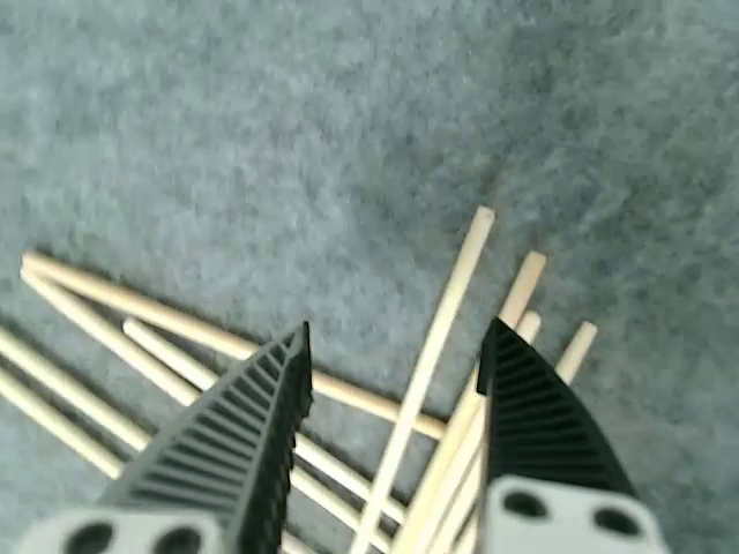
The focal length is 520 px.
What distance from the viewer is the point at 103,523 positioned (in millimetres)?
71

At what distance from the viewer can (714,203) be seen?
0.513ft

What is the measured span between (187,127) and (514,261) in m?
0.111

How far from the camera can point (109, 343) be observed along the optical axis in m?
0.177

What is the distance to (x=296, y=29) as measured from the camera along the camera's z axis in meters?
0.157

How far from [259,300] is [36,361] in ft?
0.268

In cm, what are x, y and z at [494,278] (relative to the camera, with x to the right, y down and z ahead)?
(4.0, 0.0, 16.5)

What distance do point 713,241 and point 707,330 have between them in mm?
28

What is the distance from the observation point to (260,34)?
15.8 centimetres

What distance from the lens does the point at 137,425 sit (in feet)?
0.604

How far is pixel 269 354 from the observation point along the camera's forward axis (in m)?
0.114

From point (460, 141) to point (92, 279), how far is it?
0.127 metres

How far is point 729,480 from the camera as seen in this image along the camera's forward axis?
6.86 inches

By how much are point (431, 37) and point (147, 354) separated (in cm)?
13.7

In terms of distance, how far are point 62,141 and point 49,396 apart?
0.290 ft

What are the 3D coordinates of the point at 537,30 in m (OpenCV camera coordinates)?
(0.049, -0.072, 0.151)

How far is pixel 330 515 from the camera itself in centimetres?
18.5

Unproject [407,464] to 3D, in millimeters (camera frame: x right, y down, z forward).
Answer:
(13, 63, 179)
